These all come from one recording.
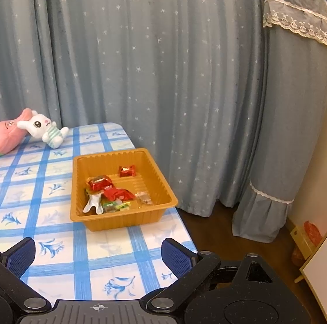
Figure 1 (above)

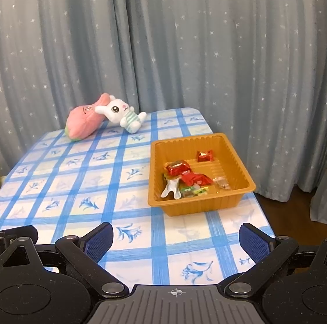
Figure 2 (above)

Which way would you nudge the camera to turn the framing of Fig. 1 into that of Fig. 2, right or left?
left
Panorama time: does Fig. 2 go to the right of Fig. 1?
no
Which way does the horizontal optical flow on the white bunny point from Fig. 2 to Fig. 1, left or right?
left
